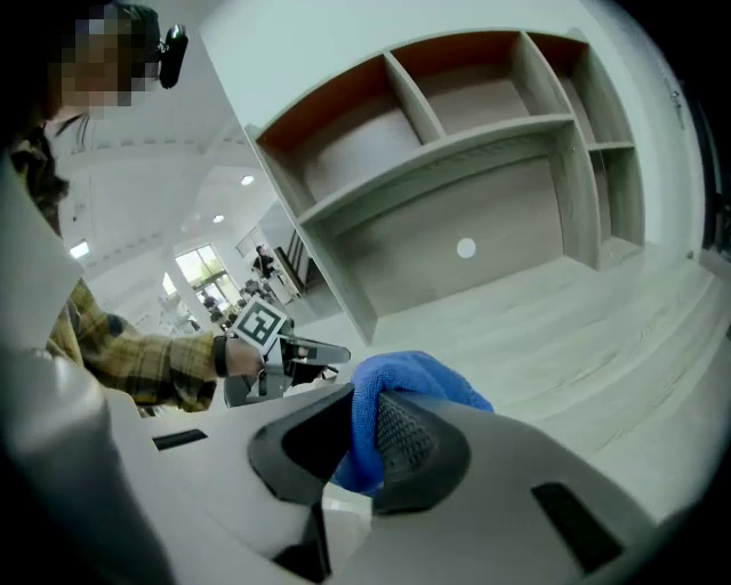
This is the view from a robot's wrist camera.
Between the surface at <237, 257> and the surface at <473, 378>, which is further from where the shot was taken?
the surface at <237, 257>
Along the viewing direction, how far away is the black wristband located at <218, 355>?
around 0.205 m
Camera-wise, the surface at <242, 223> or the surface at <516, 371>, which is closer?
the surface at <516, 371>
Is the surface at <473, 224> at less than 0.87 m from the camera? Reply YES or NO.
YES
What's the z-distance of the surface at <348, 209> from the camera?
around 0.393 m
